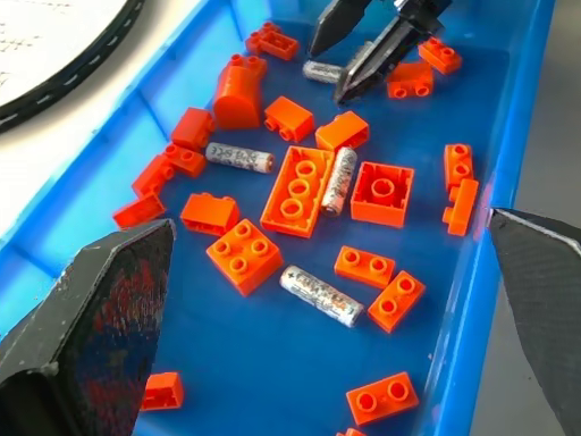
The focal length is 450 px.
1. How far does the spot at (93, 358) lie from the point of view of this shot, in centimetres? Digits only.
6.3
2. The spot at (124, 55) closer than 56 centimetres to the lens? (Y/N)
Y
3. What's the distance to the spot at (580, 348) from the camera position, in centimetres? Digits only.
6.8
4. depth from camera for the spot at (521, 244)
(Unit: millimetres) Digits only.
85
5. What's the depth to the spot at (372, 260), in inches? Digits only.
9.2
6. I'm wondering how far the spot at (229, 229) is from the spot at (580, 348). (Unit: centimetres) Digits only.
21.1
